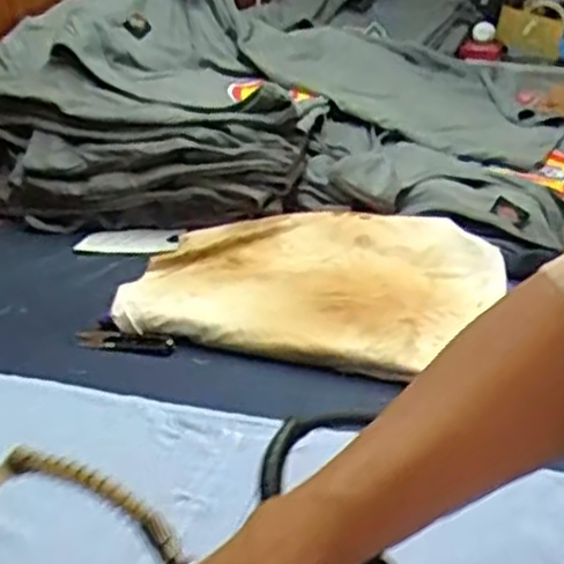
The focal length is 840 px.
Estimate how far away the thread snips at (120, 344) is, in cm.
80.7
